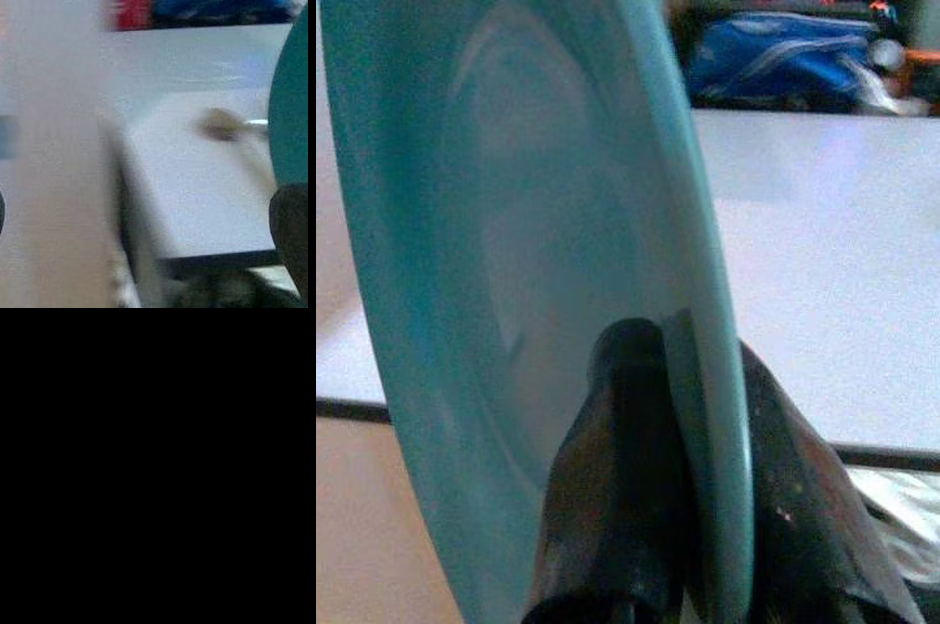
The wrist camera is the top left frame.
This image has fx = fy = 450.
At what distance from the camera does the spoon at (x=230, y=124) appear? Around 51.9 centimeters.
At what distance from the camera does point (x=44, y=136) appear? Around 38.3 centimeters.
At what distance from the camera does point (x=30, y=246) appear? Around 43.9 centimeters.
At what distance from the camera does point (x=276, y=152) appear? Around 23.0 centimeters.
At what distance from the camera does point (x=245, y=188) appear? Around 41.0 centimeters.
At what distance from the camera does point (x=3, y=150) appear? Around 38.3 centimeters.
